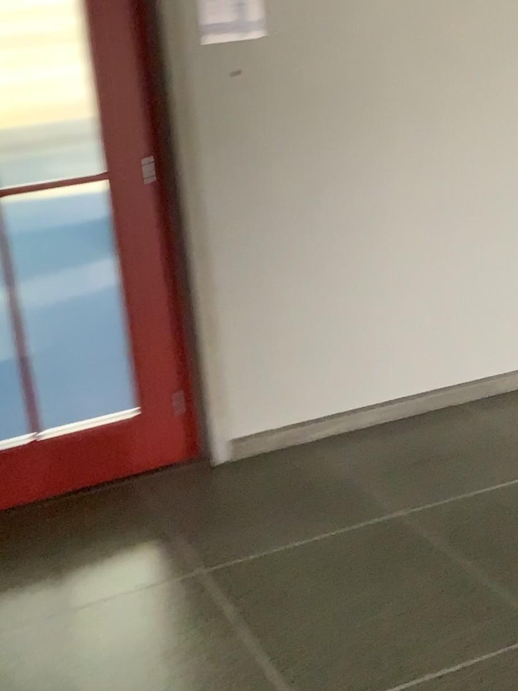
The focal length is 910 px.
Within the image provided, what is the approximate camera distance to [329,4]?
315 centimetres

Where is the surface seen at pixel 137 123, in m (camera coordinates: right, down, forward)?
(-0.41, -0.75, 3.02)

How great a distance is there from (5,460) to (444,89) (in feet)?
6.92

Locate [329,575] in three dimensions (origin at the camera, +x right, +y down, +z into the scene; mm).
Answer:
(197, 651, 2634)

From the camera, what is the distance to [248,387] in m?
3.40

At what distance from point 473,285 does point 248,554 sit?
1551 millimetres

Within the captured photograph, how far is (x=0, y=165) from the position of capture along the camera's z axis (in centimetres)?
289

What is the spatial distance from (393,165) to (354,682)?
193 cm

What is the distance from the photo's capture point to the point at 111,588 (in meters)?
2.65

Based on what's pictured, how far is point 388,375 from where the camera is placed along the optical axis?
11.9 feet

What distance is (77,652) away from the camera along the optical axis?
2.37 meters

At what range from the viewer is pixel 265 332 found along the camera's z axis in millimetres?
3369

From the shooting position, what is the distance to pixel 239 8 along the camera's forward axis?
300cm

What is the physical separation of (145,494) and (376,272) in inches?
47.4

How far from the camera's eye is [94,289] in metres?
3.13

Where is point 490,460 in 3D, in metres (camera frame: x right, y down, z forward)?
(0.81, 0.40, 3.24)

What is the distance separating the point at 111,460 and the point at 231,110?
1.32 metres

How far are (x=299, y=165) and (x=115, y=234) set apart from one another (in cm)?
71
